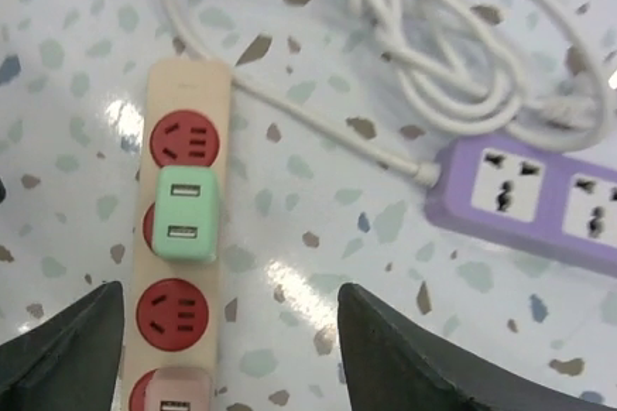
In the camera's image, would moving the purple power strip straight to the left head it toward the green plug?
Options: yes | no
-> yes
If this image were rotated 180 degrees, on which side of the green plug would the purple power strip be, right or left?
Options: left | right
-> left
